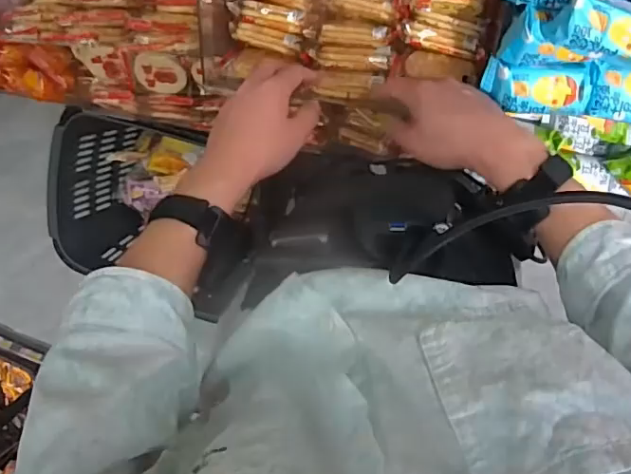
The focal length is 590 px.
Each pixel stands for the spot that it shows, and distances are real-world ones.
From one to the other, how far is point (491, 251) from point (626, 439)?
249 mm

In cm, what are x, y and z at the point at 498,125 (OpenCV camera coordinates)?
(14.8, -8.8, 45.1)

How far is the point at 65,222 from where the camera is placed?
123.6 centimetres

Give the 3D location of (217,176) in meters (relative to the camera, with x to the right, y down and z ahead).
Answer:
(-0.081, -0.049, 0.479)

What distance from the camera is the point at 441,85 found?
0.494m

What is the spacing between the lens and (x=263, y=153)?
49.3cm

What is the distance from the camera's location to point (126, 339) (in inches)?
14.79

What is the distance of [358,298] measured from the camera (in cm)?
39.4

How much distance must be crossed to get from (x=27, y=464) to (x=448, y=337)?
265 mm

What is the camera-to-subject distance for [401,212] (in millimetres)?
467

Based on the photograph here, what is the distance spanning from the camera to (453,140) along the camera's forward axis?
0.460m

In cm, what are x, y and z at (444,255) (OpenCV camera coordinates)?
(9.9, 1.6, 44.5)

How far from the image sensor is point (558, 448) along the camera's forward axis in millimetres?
243

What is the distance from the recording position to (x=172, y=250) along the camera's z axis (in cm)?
43.9
